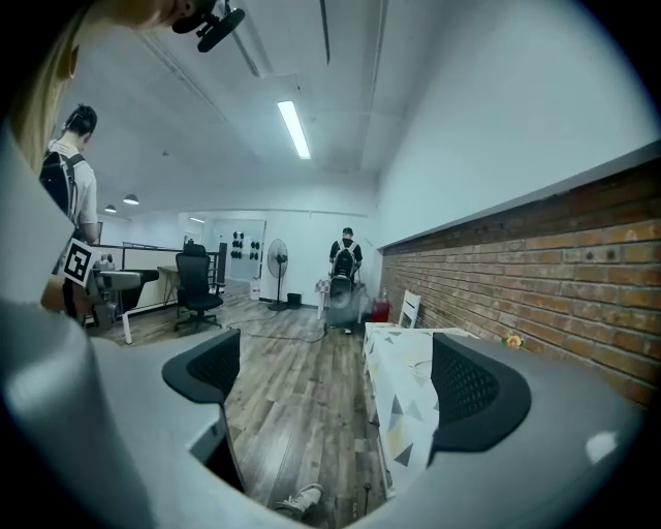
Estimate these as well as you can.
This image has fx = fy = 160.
Of the spot at (318, 329) and the spot at (265, 301), is the latter farther from the camera?
[A] No [B] Yes
[B]

Of the spot at (212, 226) and the spot at (325, 362), is the latter farther from the camera?
[A] Yes [B] No
[B]

Of the spot at (274, 275) and the spot at (285, 321), is the latter farther from the camera?
[A] Yes [B] No
[B]

Depth estimate for the spot at (340, 138), please.
[A] 1.2 m [B] 0.7 m [C] 2.3 m [D] 4.2 m
[C]

